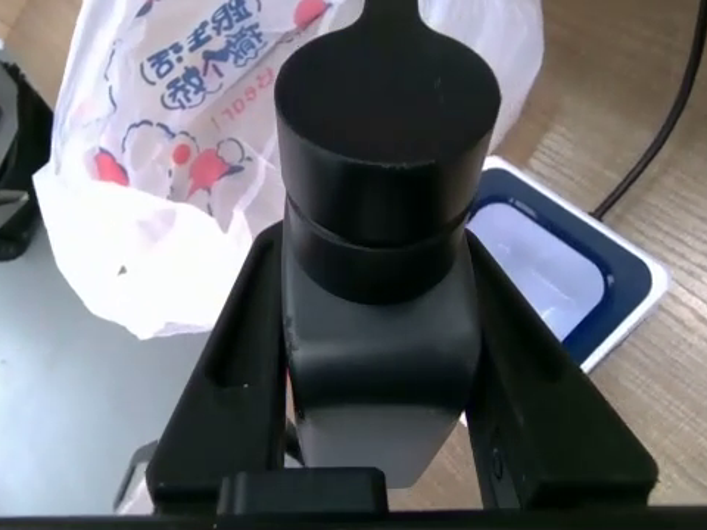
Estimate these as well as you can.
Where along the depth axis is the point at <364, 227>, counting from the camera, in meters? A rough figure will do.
0.07 m.
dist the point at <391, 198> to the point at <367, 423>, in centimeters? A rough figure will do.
5 cm.
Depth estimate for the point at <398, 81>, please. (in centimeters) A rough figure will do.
7 cm.
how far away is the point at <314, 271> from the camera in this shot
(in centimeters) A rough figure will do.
9 cm.
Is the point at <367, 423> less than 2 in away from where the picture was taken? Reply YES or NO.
NO.
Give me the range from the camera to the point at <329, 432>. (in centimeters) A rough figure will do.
10 cm.
